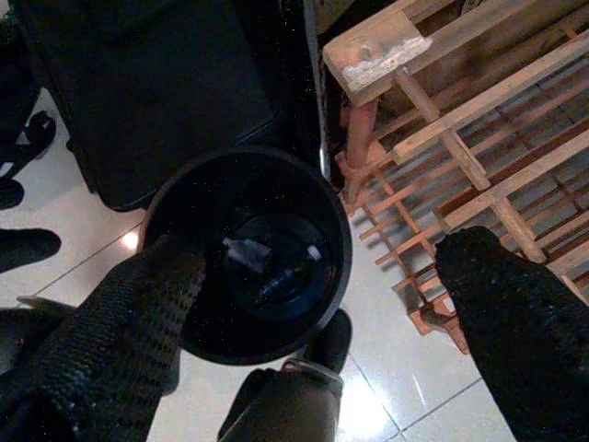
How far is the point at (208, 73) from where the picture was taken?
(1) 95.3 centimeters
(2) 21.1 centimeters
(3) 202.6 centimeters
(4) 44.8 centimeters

4

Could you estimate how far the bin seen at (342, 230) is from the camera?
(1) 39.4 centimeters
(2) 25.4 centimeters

1

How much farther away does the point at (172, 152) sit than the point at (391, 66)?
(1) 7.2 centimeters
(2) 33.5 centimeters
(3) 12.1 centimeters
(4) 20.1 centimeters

4

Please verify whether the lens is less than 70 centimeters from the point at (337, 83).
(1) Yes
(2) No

1

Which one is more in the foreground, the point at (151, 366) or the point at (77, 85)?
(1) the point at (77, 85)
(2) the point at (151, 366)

2

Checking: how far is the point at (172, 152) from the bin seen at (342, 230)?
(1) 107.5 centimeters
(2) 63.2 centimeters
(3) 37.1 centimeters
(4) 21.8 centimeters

4

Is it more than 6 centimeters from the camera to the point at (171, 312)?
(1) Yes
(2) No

1

